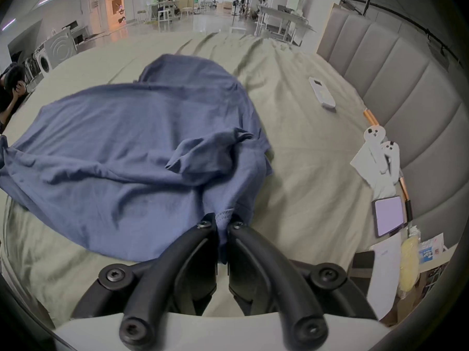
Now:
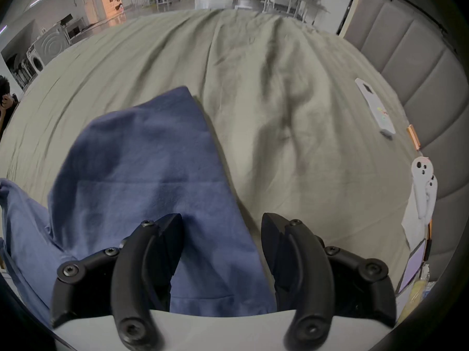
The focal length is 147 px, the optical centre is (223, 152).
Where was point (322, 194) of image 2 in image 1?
[262, 122]
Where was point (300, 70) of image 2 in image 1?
[260, 72]
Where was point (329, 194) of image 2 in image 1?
[266, 122]
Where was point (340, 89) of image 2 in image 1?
[289, 82]
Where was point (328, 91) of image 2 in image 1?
[277, 82]
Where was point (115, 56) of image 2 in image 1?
[141, 60]
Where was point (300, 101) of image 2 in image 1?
[254, 86]
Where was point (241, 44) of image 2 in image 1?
[224, 59]
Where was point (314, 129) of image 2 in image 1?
[260, 97]
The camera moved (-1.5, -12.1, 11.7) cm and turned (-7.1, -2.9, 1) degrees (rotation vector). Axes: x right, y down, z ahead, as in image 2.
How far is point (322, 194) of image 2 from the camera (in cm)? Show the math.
In image 1: (262, 122)
Lens distortion: too large to triangulate
Depth: about 11.2 cm
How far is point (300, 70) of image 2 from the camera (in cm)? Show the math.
In image 1: (260, 72)
Lens distortion: too large to triangulate
Depth: about 19.3 cm
